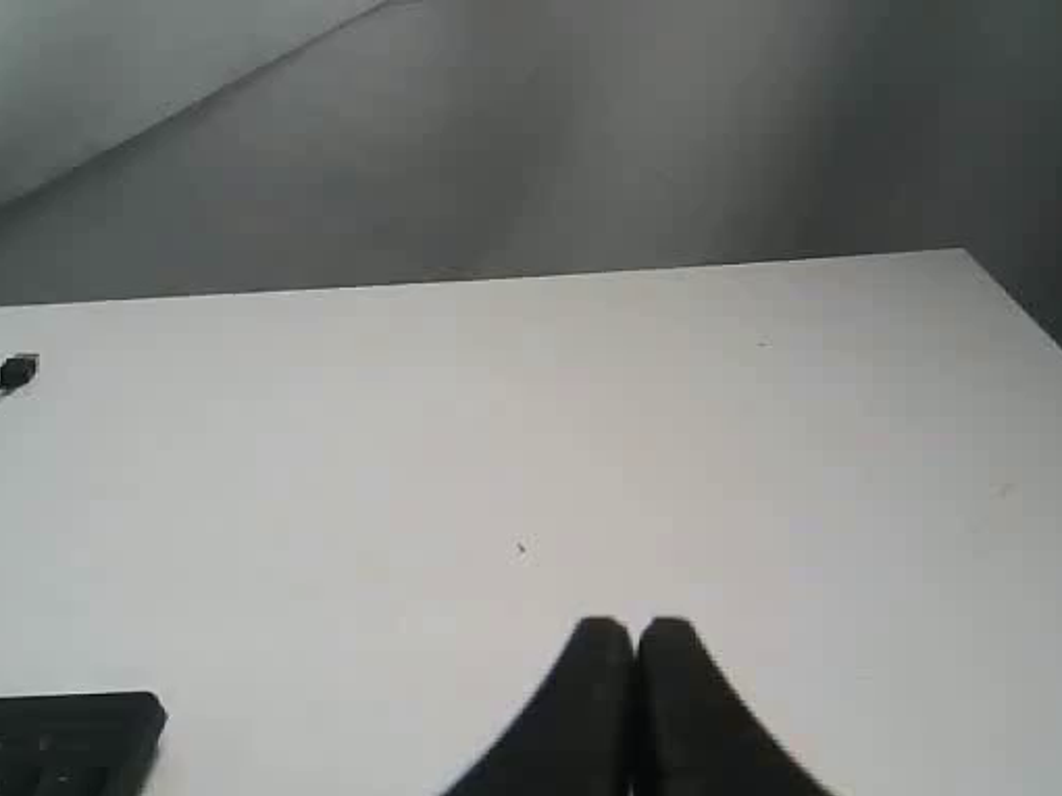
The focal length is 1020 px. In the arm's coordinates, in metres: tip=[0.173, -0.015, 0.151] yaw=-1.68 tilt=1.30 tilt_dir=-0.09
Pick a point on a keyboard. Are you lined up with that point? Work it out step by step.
Keyboard: at (51, 769)
Spot straight below the gripper: below the picture
Gap right in the picture ~ -0.178 m
Gap up in the picture ~ 0.120 m
Picture right, in the arm's axes = (cos(yaw), sin(yaw)) = (cos(-1.68), sin(-1.68)) = (-0.109, -0.994)
Picture up, in the arm's axes = (-sin(yaw), cos(yaw)) = (0.994, -0.109)
Move = gap right * picture right + gap up * picture up = -0.178 * (-0.109, -0.994) + 0.120 * (0.994, -0.109) = (0.139, 0.164) m
Target = tip + move = (0.173, -0.015) + (0.139, 0.164) = (0.312, 0.149) m
Length of the move = sqrt(0.139**2 + 0.164**2) = 0.215 m
Lined up (within 0.02 m)? 0.215 >= 0.02, so no
